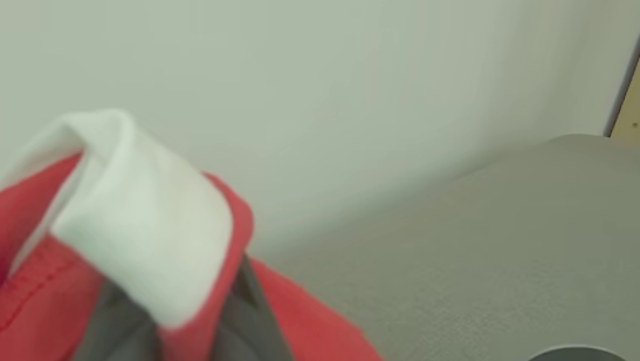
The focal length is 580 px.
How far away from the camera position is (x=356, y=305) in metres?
0.618

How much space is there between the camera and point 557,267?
716 mm

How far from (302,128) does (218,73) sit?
0.554 feet

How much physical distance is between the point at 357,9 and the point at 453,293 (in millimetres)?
349

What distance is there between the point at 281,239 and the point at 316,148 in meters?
0.131

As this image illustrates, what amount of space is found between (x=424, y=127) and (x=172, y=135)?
0.489 metres

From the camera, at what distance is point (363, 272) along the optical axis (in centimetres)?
68.4

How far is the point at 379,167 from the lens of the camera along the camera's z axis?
0.897 m

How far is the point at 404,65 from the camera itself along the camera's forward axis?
84.4 centimetres

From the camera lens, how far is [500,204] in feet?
2.706

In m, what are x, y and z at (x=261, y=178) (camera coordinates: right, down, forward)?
(-0.071, -0.002, 0.718)

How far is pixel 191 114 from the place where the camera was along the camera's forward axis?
594 millimetres

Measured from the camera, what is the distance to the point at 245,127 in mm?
665

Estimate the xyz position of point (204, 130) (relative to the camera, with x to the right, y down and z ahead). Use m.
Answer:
(-0.124, -0.054, 0.617)

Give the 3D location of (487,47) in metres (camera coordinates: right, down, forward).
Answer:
(0.276, -0.224, 1.021)

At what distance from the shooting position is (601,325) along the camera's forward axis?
0.629m
